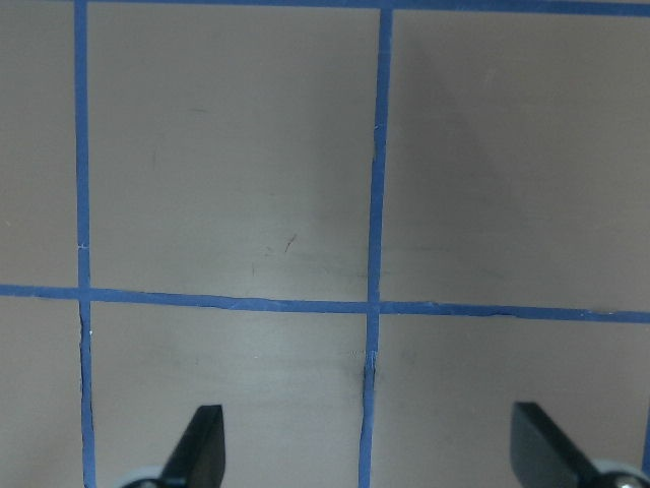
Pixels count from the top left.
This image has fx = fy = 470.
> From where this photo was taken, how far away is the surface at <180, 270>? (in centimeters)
Approximately 39.0 centimeters.
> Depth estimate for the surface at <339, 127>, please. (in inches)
14.7 inches, roughly.
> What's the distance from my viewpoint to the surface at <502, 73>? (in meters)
Depth: 0.365 meters.
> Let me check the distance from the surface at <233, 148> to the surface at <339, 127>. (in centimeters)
About 8.7 centimeters apart.
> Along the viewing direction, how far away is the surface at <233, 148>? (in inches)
Depth: 14.8 inches.
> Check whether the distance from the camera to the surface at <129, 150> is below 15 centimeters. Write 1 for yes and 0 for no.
0
